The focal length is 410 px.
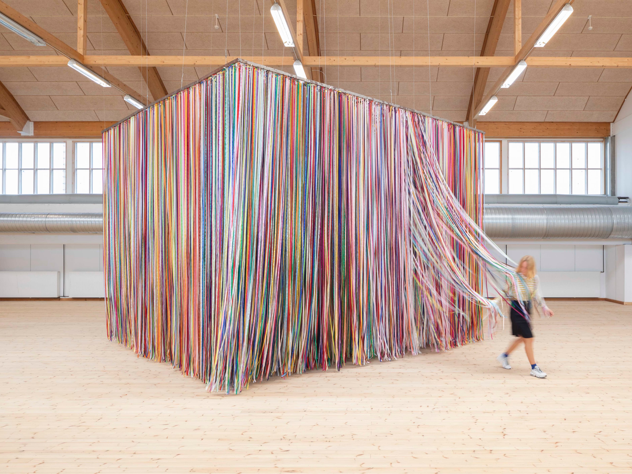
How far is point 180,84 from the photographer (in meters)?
7.21

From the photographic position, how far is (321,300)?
311 centimetres

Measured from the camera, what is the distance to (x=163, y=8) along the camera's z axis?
602 cm

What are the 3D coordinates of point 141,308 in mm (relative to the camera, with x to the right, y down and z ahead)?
(-1517, 618, 3549)

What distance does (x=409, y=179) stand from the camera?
3.60 meters

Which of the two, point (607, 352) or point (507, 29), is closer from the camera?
point (607, 352)

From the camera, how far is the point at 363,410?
2430mm

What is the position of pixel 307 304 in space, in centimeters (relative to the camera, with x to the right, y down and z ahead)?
(-6, 50, 302)

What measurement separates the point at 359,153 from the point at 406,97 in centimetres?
448

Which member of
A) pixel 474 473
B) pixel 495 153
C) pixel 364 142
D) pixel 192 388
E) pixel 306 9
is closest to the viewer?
pixel 474 473

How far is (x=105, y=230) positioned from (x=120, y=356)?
1370mm

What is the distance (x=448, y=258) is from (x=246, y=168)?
192cm

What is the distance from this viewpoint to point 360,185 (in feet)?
10.9

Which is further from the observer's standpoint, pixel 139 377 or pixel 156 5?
pixel 156 5

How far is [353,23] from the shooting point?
20.4 feet

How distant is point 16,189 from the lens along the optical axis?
26.0 feet

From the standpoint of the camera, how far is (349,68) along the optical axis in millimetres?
6770

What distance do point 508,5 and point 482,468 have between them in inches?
240

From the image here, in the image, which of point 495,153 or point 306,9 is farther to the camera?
point 495,153

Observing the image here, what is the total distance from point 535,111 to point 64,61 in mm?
7342

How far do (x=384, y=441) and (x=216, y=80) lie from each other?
239 centimetres

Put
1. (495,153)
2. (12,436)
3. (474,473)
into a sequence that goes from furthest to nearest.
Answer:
1. (495,153)
2. (12,436)
3. (474,473)

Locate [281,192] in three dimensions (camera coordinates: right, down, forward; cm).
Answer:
(-24, -31, 287)
